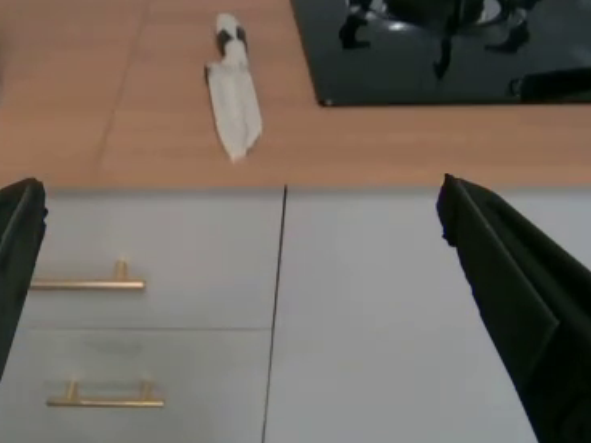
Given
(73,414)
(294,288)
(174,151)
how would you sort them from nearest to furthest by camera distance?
1. (174,151)
2. (294,288)
3. (73,414)

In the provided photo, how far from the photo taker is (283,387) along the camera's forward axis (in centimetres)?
76.0

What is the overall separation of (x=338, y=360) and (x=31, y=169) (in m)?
0.471

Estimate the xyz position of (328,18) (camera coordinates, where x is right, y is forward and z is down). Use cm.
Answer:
(3.7, 63.4, -24.3)

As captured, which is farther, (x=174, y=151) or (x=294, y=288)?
(x=294, y=288)

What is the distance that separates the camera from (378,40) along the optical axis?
597 mm

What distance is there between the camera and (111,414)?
771mm

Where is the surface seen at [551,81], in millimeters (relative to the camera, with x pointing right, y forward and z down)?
(246, 554, -138)

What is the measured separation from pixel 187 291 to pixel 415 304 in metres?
0.259

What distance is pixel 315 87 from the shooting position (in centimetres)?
51.5

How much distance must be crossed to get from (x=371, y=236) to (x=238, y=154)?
168mm

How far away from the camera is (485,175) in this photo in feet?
1.498

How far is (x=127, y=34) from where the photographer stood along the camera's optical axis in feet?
1.900

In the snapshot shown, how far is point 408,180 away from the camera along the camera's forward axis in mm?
451

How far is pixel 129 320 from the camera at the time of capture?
23.16 inches

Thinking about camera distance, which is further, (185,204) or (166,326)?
(166,326)

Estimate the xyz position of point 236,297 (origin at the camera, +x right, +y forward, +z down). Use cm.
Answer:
(-6.6, 58.0, 8.4)

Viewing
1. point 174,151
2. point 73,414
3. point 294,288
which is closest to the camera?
point 174,151

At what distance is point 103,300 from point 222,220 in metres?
0.183

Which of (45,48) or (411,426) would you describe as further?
(411,426)

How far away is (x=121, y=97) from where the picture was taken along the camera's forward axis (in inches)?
18.85

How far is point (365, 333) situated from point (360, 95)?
0.983ft

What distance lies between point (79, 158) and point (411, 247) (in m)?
0.329
